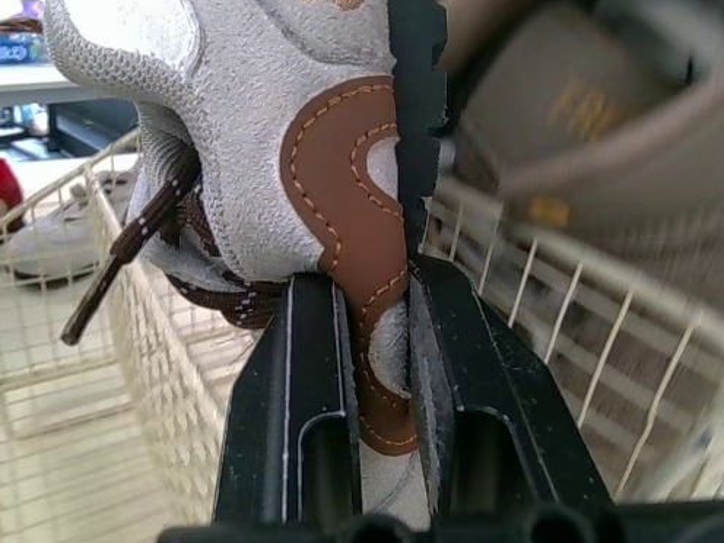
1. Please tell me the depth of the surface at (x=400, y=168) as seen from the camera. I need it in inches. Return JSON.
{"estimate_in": 3.9}
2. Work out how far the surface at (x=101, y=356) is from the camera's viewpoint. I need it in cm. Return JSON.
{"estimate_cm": 36.9}
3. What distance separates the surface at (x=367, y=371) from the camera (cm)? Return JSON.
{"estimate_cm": 9.1}
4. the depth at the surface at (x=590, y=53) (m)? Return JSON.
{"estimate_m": 0.123}
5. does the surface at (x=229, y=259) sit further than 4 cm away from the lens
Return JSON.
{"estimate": true}
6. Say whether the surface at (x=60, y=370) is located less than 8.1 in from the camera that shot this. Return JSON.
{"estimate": false}
